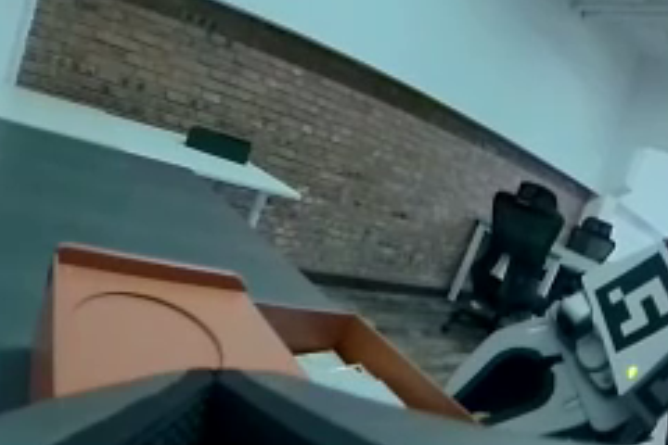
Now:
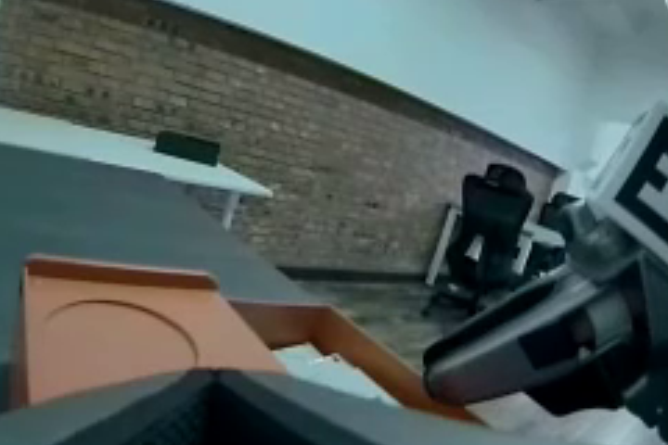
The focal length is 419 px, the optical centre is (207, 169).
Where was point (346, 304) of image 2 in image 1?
[368, 314]
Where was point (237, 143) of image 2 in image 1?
[268, 143]
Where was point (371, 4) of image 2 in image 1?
[412, 11]
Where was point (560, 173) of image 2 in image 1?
[593, 197]
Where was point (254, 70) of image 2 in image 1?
[290, 72]
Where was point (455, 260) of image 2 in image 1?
[479, 277]
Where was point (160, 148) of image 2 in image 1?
[191, 143]
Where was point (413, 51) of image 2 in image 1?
[451, 62]
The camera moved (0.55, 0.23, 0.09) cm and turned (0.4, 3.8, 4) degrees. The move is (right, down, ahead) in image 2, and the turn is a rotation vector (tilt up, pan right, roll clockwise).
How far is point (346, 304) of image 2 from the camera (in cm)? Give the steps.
Match in image 1: (368, 314)
Lens distortion: too large to triangulate
Estimated depth ≈ 235.7 cm
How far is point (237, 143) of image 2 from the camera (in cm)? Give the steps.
Match in image 1: (268, 143)
Lens distortion: small
Without the rotation = (268, 143) rotated by (-0.4, -3.8, -4) degrees = (238, 143)
Disparity in x = 238 − 237 = 1 px, too small to triangulate
Estimated depth ≈ 219.2 cm
